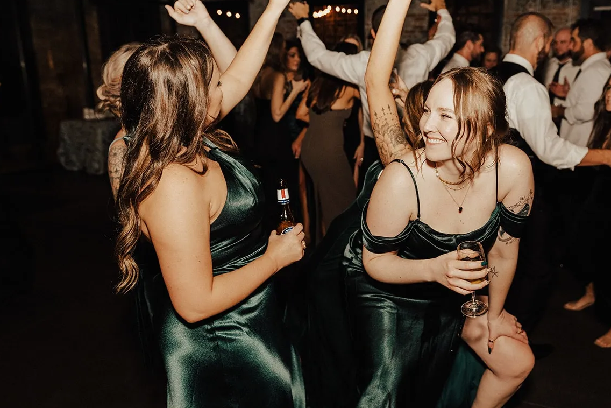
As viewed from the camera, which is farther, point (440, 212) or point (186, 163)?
point (440, 212)

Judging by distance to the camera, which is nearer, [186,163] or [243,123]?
[186,163]

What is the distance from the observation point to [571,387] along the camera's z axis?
2.31 m

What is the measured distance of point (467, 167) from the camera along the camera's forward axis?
1.38 m

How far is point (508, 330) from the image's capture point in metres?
1.72

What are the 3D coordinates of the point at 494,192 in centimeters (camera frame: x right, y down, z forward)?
(55, -3, 147)

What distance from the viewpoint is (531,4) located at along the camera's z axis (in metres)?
7.08

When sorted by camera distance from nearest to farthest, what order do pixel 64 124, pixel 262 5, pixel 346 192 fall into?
pixel 346 192
pixel 64 124
pixel 262 5

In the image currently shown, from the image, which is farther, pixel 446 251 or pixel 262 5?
pixel 262 5

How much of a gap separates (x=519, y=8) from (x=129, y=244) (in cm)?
734

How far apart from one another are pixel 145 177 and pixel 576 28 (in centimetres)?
476

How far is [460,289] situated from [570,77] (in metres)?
4.61

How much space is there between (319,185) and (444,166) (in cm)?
235

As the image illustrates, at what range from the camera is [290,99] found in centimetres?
437

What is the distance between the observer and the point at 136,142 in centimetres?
121

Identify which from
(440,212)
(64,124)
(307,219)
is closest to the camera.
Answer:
(440,212)

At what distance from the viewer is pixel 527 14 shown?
2.58 metres

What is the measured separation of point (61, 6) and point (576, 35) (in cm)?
763

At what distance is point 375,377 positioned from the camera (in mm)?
1523

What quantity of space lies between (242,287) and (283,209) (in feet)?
1.58

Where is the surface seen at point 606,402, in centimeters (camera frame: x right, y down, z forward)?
(133, 88, 219)

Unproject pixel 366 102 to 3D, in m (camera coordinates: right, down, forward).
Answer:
(0.38, -0.63, 3.18)

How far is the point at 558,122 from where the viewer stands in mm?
5808
